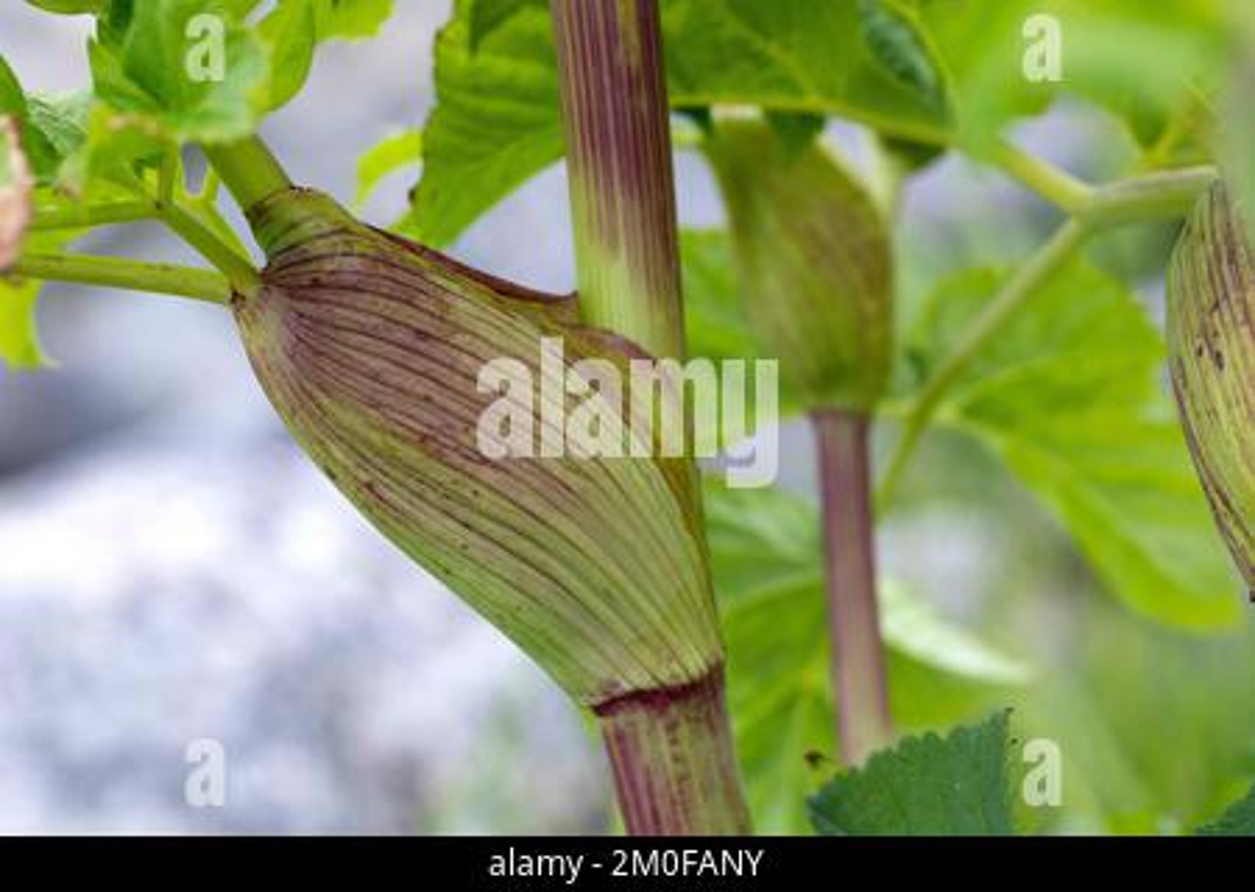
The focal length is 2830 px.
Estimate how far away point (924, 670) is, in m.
0.69
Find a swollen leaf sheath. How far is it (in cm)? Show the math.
Location: (428, 469)
Edges: (255, 213), (690, 681)
Span in pixels = √((690 − 255)² + (681 − 213)²) = 639 px
Actual span ≈ 9.0 cm
Distance from the camera = focal length × actual span / span in pixels = 2830 × 9.0 / 639 = 39.9 cm
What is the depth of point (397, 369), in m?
0.40
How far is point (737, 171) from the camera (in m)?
0.56
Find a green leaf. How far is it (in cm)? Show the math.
Location: (1091, 436)
Edges: (980, 271), (1220, 625)
Span in pixels = √((1220 − 980)² + (625 − 271)²) = 428 px
Actual span ≈ 10.5 cm
Distance from the camera = focal length × actual span / span in pixels = 2830 × 10.5 / 428 = 69.4 cm
